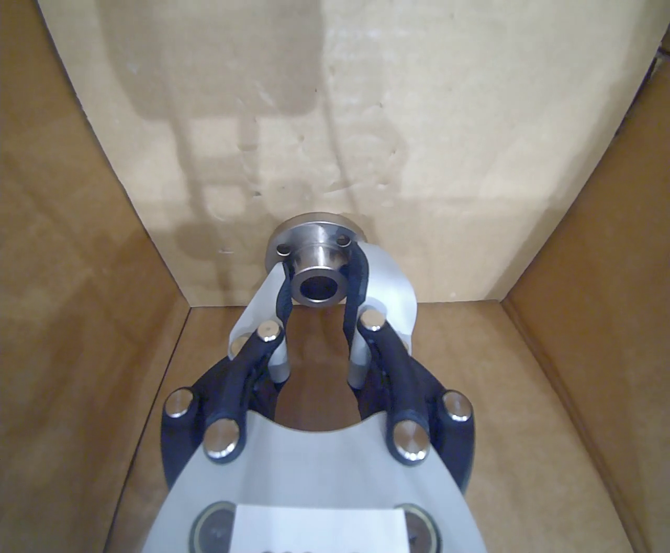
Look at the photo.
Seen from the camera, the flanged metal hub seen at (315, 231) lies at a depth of 0.121 m.
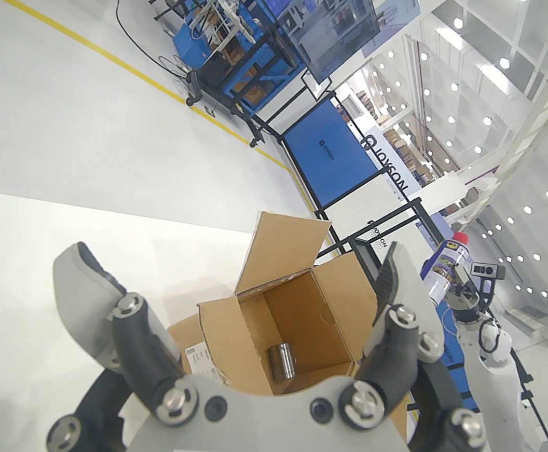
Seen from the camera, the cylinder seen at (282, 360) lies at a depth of 0.534 m.
